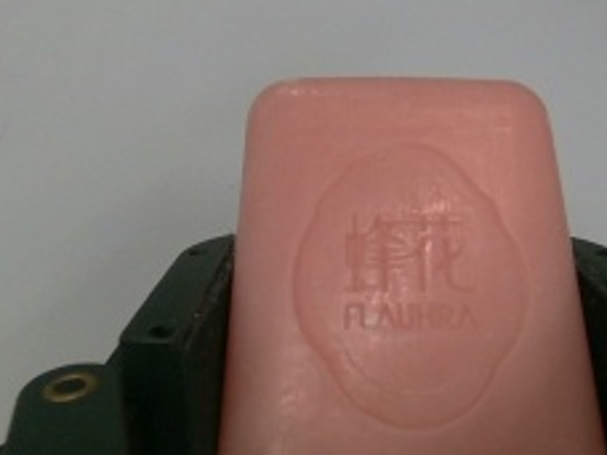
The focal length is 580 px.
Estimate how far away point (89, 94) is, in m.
0.202
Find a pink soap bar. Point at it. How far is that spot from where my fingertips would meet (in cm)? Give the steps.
Where the fingertips would meet: at (382, 283), depth: about 11.4 cm
Pink soap bar: at (413, 451), depth: about 6.9 cm
Ahead = object depth - fingertip depth = 6.9 - 11.4 = -4.5 cm
Right of the fingertips: about 0.0 cm
Down from the fingertips: about 1.7 cm
Distance = sqrt(ahead^2 + right^2 + down^2) = sqrt((-4.5)^2 + 0.0^2 + 1.7^2) = 4.8 cm
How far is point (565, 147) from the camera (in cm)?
19.4
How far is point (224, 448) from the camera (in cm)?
7.3
